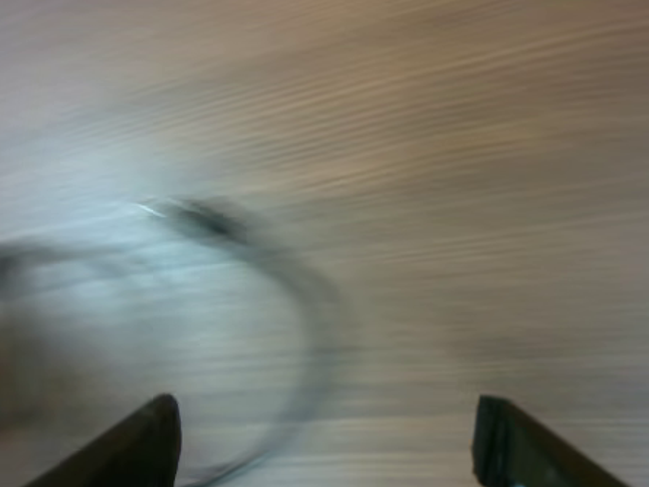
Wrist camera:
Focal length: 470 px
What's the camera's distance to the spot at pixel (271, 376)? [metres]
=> From the lens, the spot at pixel (271, 376) is about 0.18 metres away.
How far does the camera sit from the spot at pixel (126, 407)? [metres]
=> The camera is separated from the spot at pixel (126, 407) by 0.20 metres.
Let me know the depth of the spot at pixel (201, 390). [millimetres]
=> The spot at pixel (201, 390) sits 190 millimetres from the camera.
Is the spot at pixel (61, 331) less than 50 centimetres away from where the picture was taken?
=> Yep.
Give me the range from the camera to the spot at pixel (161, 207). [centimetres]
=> The camera sees the spot at pixel (161, 207) at a depth of 19 centimetres.
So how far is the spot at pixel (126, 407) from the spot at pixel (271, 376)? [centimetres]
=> The actual distance between the spot at pixel (126, 407) and the spot at pixel (271, 376) is close to 7 centimetres.
